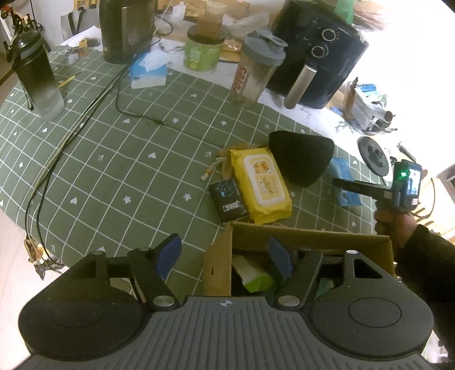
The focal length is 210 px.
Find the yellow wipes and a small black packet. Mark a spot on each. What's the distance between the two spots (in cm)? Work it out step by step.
Yellow wipes: pixel (262, 185), depth: about 36.5 cm
Small black packet: pixel (227, 201), depth: about 35.6 cm
Gap across the image: about 6.5 cm
Depth gap = 36.5 - 35.6 = 0.9 cm
Straight-line distance = sqrt(gap across the image^2 + depth gap^2) = sqrt(6.5^2 + 0.9^2) = 6.6 cm
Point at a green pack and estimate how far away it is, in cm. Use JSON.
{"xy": [256, 279], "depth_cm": 24.2}
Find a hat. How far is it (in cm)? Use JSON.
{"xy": [301, 156], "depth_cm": 38.2}
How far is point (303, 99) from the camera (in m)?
0.527
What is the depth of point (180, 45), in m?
0.550
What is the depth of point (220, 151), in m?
0.406
